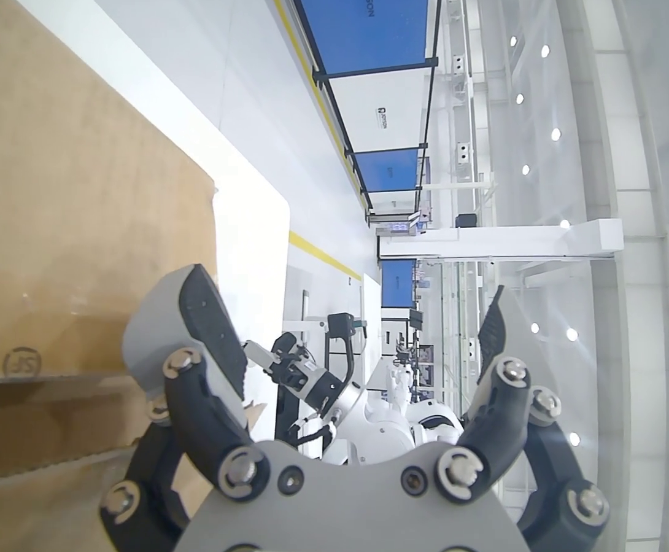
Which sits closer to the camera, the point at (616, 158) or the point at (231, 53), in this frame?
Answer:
point at (231, 53)
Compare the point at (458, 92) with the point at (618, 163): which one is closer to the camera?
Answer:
point at (618, 163)
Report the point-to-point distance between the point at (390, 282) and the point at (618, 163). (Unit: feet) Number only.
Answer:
14.8
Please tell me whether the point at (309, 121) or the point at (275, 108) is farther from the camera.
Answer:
point at (309, 121)
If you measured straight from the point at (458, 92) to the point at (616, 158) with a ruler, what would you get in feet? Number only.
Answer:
10.8
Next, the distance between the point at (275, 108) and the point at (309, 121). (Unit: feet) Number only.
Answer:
2.3
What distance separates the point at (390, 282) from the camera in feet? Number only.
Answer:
22.1
